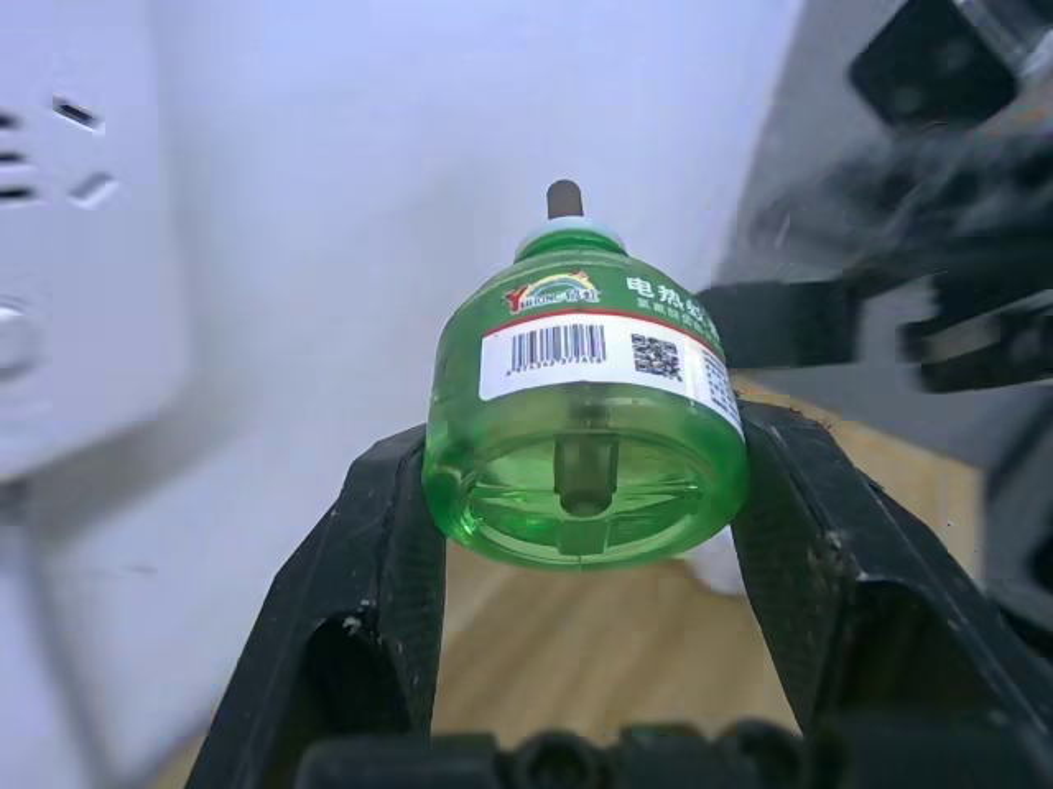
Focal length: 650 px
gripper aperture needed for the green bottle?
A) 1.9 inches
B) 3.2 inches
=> A
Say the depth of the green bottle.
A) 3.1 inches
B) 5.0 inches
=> A
